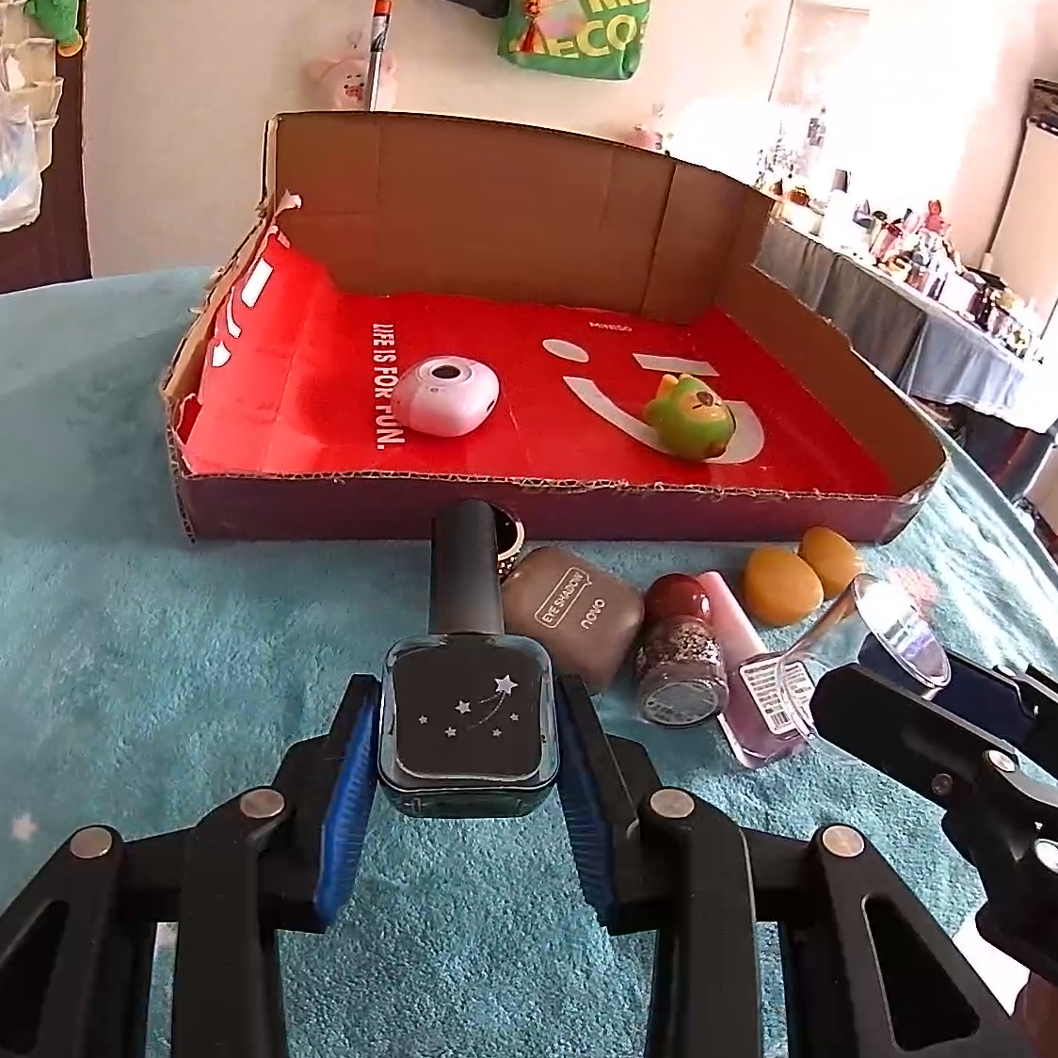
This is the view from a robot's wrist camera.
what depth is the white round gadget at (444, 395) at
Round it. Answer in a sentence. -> It's roughly 26 cm from the lens.
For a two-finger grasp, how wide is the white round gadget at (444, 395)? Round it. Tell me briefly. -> 5 cm
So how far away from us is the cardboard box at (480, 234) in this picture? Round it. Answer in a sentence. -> That's 38 cm.
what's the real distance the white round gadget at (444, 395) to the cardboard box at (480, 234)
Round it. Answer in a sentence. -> My estimate is 20 cm.
